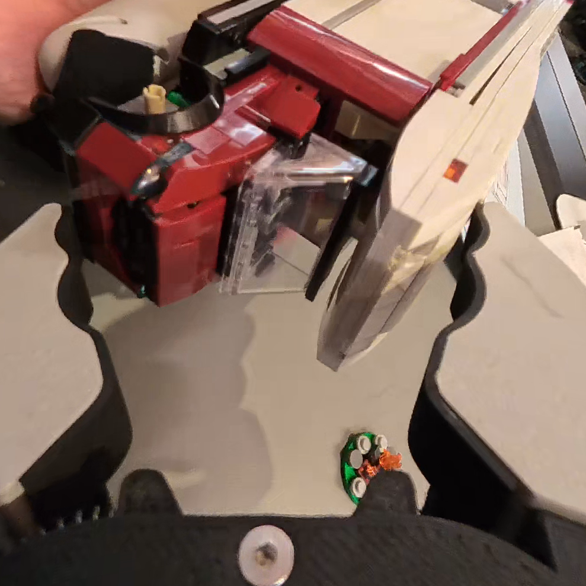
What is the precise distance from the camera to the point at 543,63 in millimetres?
550

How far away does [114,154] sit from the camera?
9.6 centimetres

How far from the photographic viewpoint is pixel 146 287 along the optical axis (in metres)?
0.12

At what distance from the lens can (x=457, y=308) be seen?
0.11 metres

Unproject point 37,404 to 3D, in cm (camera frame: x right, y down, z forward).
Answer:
(-3.8, 1.5, 7.2)

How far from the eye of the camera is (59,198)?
0.18 m

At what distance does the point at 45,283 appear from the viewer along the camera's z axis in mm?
91

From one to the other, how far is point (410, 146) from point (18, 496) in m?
0.09

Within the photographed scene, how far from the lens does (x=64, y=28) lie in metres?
0.11

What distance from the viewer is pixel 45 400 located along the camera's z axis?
0.07m

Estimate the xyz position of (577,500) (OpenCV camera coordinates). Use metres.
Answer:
(0.035, 0.024, 0.065)

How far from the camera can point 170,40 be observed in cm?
12.1

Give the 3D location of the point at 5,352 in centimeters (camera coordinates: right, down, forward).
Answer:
(-4.7, 0.9, 7.8)
